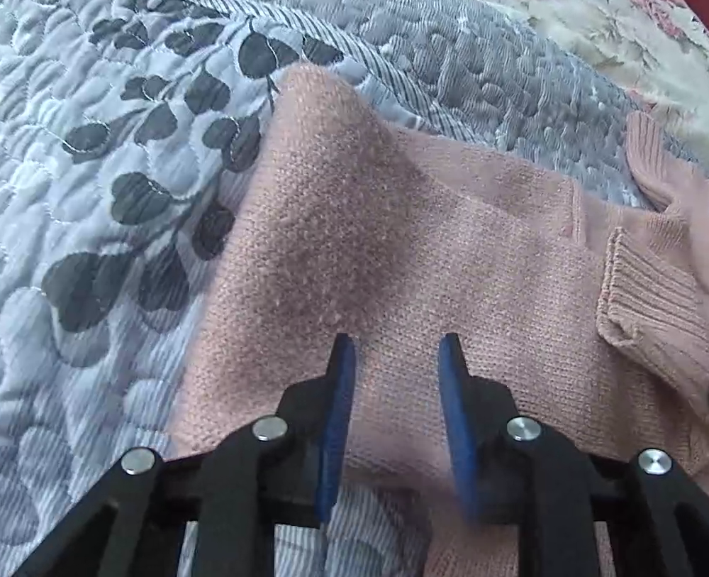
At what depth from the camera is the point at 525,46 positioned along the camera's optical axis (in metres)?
0.259

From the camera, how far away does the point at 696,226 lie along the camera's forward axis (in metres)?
0.283

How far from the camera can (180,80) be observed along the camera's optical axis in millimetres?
154

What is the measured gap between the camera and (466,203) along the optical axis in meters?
0.184

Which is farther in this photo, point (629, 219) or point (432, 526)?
point (629, 219)

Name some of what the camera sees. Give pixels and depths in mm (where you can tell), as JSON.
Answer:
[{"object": "grey quilt", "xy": [4, 167]}, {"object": "pink sweater", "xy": [465, 274], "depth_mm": 166}]

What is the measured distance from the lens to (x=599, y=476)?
0.066 metres

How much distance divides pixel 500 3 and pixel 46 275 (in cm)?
37.3

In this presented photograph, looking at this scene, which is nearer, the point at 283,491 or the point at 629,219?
the point at 283,491

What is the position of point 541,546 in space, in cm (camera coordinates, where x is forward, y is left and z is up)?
(5.0, -2.5, -3.8)

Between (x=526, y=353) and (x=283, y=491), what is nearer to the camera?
(x=283, y=491)

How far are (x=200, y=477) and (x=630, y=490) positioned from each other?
0.259 ft

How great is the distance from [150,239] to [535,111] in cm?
24.1

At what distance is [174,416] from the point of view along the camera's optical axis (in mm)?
121

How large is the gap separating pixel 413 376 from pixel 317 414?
0.062 m

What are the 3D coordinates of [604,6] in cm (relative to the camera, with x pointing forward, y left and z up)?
(42.1, -33.1, 37.4)

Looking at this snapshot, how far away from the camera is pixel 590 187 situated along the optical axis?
256 mm

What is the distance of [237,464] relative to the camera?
72 millimetres
